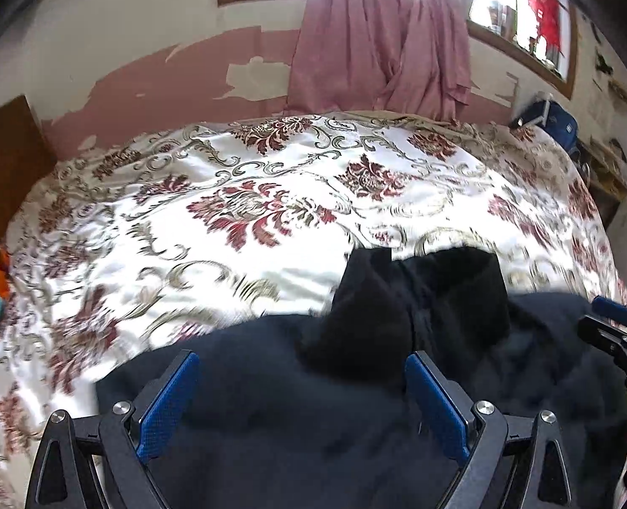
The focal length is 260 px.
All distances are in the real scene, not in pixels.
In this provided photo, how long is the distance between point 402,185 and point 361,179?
8.5 centimetres

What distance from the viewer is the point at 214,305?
21.9cm

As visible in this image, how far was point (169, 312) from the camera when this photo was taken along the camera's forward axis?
0.207 m

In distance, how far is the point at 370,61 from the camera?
709 mm

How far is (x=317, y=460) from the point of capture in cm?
11.9

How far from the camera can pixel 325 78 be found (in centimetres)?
77.2

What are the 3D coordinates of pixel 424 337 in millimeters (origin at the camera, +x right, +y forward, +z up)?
(100, 208, -72)

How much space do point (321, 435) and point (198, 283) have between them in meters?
0.177

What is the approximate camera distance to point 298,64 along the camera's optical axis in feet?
2.444

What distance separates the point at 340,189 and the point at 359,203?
53mm

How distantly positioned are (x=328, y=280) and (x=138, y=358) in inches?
7.67

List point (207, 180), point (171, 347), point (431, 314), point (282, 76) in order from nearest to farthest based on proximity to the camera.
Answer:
1. point (171, 347)
2. point (431, 314)
3. point (207, 180)
4. point (282, 76)

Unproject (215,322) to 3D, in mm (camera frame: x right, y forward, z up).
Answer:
(-84, 207, -58)

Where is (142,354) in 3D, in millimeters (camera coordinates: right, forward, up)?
(-117, 140, -66)

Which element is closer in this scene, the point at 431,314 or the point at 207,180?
the point at 431,314

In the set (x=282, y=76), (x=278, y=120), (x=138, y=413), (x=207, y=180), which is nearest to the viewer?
(x=138, y=413)

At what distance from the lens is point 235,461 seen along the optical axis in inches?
4.10

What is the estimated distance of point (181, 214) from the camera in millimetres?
311

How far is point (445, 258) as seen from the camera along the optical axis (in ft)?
0.808

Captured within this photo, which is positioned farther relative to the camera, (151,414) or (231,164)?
(231,164)

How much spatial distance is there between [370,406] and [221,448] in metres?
0.104

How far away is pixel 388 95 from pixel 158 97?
0.882m

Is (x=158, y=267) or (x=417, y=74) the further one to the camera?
(x=417, y=74)
